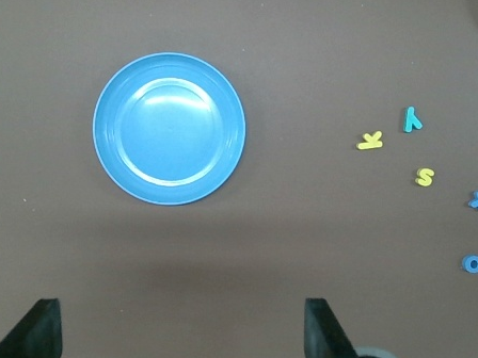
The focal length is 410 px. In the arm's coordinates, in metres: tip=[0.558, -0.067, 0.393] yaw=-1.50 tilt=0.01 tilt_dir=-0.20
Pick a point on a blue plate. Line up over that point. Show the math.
Blue plate: at (168, 117)
Spot straight below the gripper: (202, 175)
Error right in the picture ≈ -0.045 m
Error up in the picture ≈ 0.078 m
Picture right, in the arm's axes = (cos(yaw), sin(yaw)) = (cos(-1.50), sin(-1.50)) = (0.071, -0.997)
Picture up, in the arm's axes = (-sin(yaw), cos(yaw)) = (0.997, 0.071)
Move = error right · picture right + error up · picture up = -0.045 · (0.071, -0.997) + 0.078 · (0.997, 0.071) = (0.075, 0.050) m
Target = tip + move = (0.558, -0.067) + (0.075, 0.050) = (0.633, -0.017) m
Distance to move = √(0.075² + 0.050²) = 0.090 m
Lined up already (within 0.02 m)? 0.090 ≥ 0.02, so no
